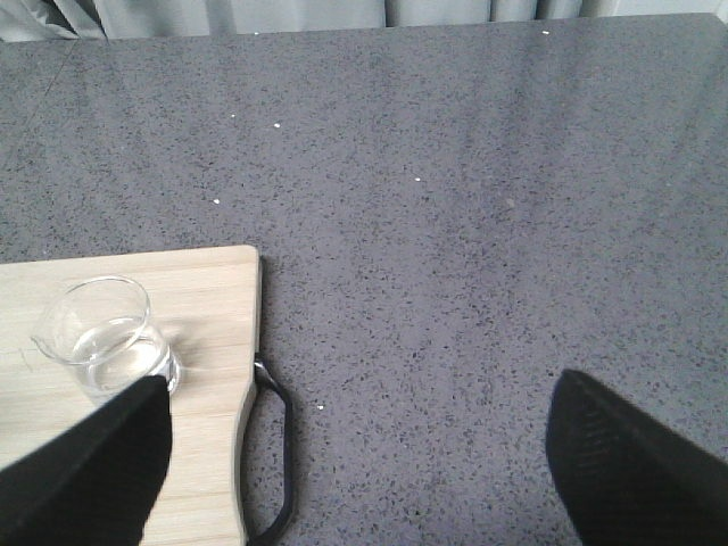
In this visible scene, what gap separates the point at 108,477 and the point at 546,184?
0.391 meters

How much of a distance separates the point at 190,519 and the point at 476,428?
14.6 cm

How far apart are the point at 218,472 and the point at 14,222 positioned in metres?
0.267

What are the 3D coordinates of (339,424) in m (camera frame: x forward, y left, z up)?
(0.298, 0.015, -0.088)

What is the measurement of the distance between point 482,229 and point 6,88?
463mm

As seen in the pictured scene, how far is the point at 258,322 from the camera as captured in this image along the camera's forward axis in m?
0.332

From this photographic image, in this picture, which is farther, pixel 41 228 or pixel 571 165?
pixel 571 165

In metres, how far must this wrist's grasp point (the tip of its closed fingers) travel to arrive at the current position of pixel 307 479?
0.182

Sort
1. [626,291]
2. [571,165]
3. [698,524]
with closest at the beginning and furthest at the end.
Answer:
1. [698,524]
2. [626,291]
3. [571,165]

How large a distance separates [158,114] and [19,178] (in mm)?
122

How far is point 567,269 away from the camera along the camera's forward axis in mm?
368

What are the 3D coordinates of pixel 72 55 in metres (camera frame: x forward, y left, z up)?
(0.566, 0.298, 0.207)

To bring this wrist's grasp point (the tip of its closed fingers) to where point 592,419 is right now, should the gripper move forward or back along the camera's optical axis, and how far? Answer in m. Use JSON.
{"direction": "back", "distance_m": 0.019}

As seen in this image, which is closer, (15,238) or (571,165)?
(15,238)

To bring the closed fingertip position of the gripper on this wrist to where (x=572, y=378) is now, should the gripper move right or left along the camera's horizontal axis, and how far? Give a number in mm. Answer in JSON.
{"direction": "right", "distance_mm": 40}

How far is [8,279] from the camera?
346mm

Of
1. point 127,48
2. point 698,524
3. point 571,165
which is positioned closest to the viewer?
point 698,524

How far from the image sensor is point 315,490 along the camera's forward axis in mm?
276

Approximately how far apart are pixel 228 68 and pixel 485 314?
364 mm

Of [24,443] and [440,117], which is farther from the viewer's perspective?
[440,117]

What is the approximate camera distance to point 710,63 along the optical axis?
535 mm

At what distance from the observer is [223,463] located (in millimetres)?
267

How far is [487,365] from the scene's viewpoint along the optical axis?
321 mm

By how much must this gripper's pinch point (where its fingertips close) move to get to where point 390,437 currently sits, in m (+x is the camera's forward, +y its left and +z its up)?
(0.176, -0.011, -0.061)

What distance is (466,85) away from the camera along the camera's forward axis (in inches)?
20.35

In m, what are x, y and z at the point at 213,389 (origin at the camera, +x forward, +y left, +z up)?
(0.293, 0.081, -0.068)

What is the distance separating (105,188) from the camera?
0.431 m
